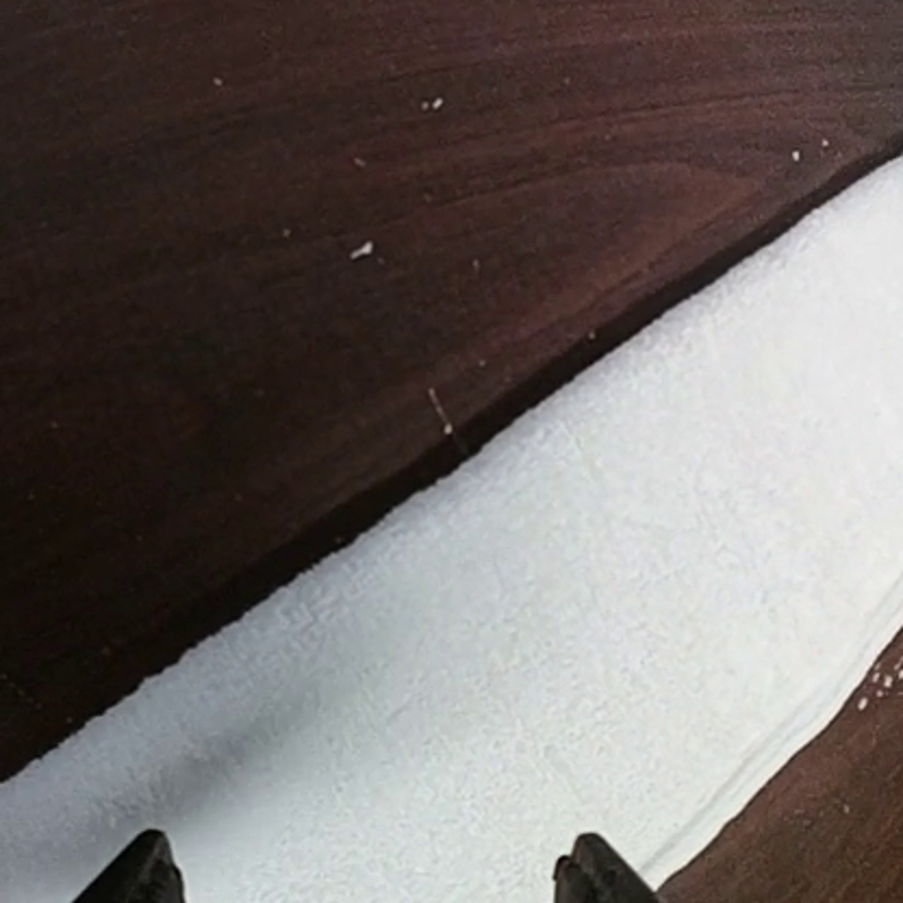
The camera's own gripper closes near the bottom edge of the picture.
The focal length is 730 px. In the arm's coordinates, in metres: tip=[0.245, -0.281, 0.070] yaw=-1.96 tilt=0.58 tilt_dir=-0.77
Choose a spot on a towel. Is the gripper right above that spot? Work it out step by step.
Towel: pixel (595, 634)
Where the gripper would land: (306, 770)
Offset right in the image ~ 0.068 m
Offset up in the image ~ 0.028 m
Image right, in the arm's axes = (cos(yaw), sin(yaw)) = (cos(-1.96), sin(-1.96)) = (-0.379, -0.925)
Image up, in the arm's axes = (-sin(yaw), cos(yaw)) = (0.925, -0.379)
Move = offset right * image right + offset up * image up = 0.068 * (-0.379, -0.925) + 0.028 * (0.925, -0.379) = (0.000, -0.074) m
New position = tip + move = (0.245, -0.281) + (0.000, -0.074) = (0.245, -0.355) m
Distance to move = sqrt(0.000**2 + (-0.074)**2) = 0.074 m
Lined up (within 0.02 m)? 0.074 >= 0.02, so no
